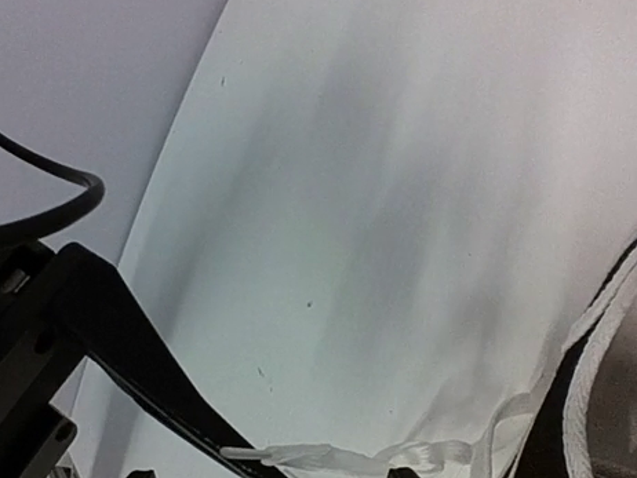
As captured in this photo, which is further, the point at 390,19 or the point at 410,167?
the point at 390,19

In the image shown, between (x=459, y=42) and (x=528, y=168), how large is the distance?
0.107m

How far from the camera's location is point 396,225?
0.280 m

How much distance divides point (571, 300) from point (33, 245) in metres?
0.212

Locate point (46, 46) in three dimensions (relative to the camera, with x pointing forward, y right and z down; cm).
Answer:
(45.2, -30.8, -22.7)

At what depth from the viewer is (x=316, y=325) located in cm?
29.8

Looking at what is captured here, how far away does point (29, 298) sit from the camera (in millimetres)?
104

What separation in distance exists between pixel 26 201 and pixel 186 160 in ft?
0.646

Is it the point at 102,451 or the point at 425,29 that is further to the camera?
the point at 102,451

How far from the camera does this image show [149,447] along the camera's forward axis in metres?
0.394

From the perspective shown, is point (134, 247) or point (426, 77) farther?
point (134, 247)

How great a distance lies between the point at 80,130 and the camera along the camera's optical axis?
49.9 centimetres

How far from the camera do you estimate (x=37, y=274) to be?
4.27 inches

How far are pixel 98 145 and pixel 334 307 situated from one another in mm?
385

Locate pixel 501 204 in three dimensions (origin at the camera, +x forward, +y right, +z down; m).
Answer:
(0.234, 0.095, -0.018)

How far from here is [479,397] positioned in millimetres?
212

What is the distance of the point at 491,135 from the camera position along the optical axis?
24.9cm
